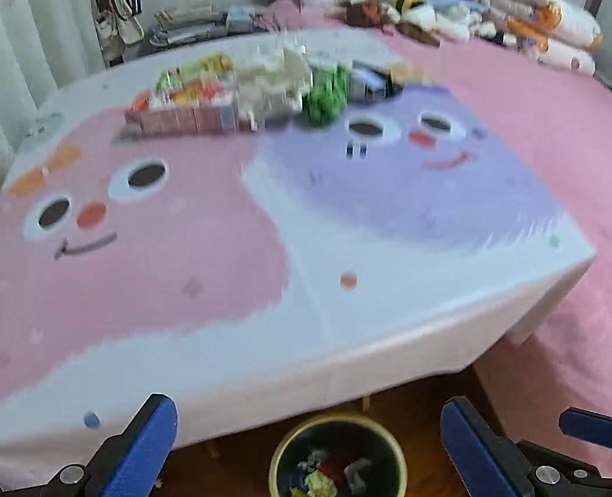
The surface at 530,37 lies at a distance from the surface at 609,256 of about 135.0 cm.
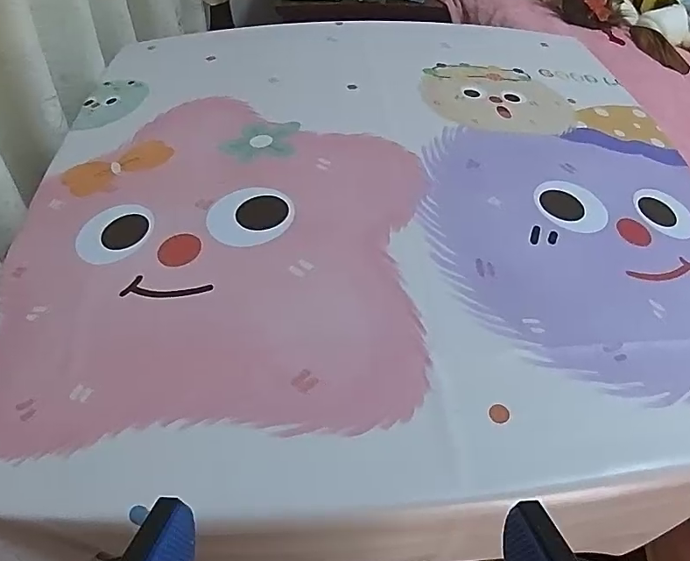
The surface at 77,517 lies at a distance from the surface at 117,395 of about 8.1 cm.
